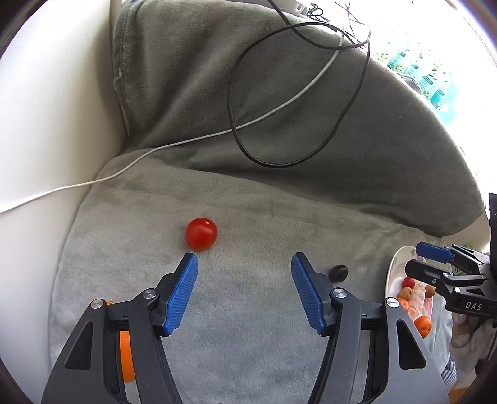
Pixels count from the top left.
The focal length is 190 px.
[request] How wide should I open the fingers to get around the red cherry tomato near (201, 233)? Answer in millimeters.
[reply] The true width of the red cherry tomato near (201, 233) is 30 millimeters.
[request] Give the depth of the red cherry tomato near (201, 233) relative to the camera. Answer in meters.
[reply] Measured from the camera, the red cherry tomato near (201, 233) is 0.172 meters away.
